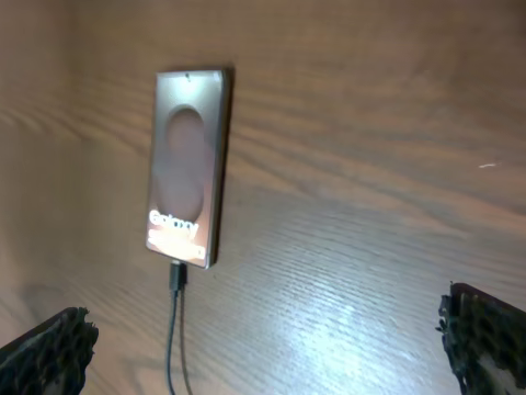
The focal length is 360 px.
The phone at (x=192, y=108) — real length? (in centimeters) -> Around 16.1 cm, longest side.
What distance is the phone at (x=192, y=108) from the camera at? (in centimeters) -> The phone at (x=192, y=108) sits about 29.6 cm away.
